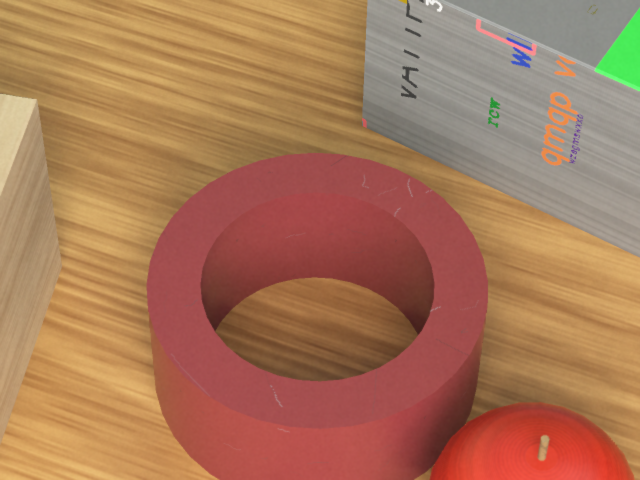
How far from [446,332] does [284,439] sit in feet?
0.206

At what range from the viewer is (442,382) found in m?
0.626

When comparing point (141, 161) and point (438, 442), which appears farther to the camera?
point (141, 161)

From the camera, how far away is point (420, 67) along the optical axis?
2.326 ft

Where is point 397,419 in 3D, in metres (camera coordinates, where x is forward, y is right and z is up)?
(0.622, 0.024, -0.056)

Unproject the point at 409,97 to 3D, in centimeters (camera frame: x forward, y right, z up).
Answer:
(72.4, 3.2, 5.2)

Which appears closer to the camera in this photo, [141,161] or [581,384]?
[581,384]

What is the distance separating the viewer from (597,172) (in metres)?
0.696

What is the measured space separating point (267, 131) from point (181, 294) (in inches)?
4.87

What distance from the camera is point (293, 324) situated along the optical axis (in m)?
0.697

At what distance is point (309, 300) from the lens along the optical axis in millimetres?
703

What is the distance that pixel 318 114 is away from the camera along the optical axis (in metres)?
0.757

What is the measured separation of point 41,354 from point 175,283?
0.068m

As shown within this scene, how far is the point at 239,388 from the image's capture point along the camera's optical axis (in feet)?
2.045

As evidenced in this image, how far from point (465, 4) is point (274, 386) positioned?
15.1cm

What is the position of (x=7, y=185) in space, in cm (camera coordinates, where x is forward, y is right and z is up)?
(62.1, -9.7, 1.7)

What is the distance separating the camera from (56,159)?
0.741 m

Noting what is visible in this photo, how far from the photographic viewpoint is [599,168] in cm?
69.4

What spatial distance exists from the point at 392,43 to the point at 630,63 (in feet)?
0.298

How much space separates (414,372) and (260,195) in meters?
0.087

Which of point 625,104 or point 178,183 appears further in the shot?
point 178,183
